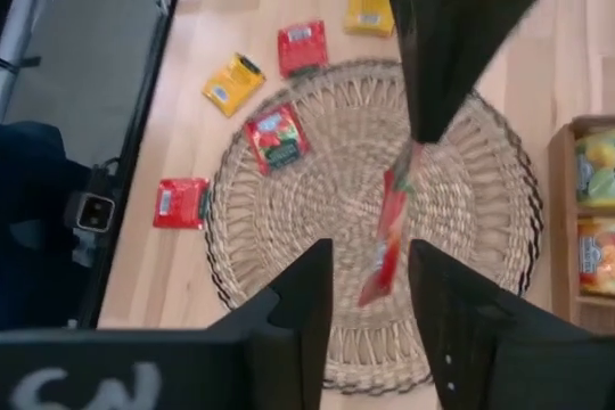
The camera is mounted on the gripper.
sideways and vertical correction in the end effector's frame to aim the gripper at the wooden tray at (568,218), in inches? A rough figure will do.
right by 8in; down by 3in
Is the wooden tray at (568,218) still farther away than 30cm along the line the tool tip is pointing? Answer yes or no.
no
